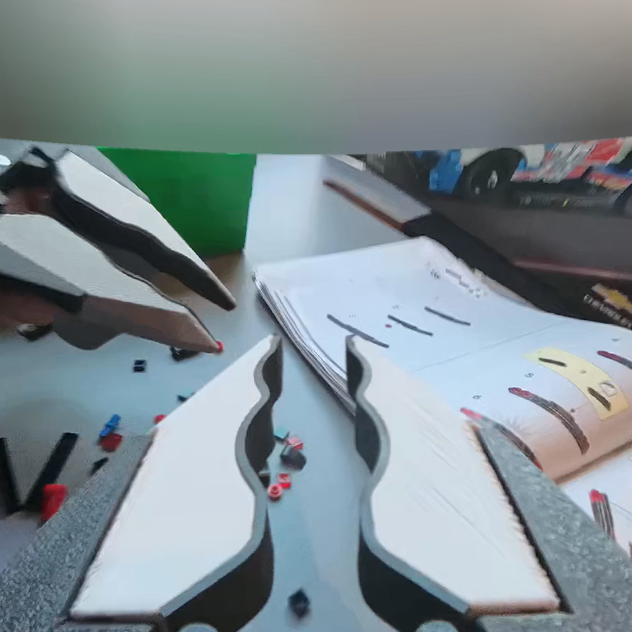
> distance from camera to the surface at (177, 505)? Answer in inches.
Approximately 2.9 inches.
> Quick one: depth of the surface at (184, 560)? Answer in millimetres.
64 millimetres or so.
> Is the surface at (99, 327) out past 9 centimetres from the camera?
Yes
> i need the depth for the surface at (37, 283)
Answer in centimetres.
It's about 18.1 centimetres away.
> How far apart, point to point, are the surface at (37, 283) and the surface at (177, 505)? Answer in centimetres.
Best guess: 14.2 centimetres.
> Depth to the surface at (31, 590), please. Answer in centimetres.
Depth: 6.0 centimetres.
